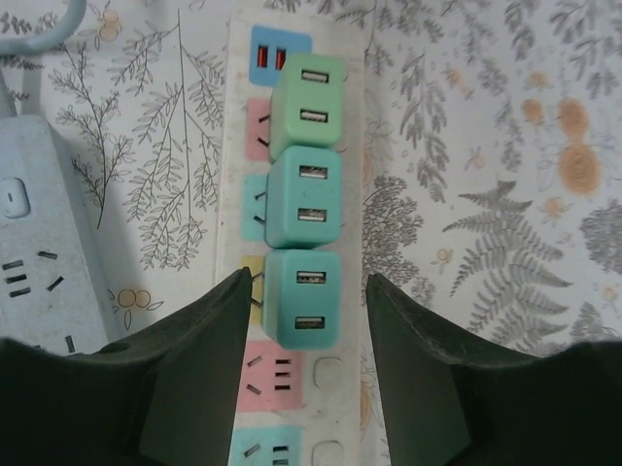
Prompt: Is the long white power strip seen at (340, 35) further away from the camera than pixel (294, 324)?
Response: Yes.

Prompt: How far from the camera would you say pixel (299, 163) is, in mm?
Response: 157 millimetres.

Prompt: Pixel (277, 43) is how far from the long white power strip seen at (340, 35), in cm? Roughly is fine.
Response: 4 centimetres.

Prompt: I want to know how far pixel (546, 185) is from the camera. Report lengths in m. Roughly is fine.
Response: 0.28 metres.

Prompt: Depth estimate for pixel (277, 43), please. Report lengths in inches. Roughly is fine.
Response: 8 inches.

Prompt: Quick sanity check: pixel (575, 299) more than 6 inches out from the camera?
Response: Yes.

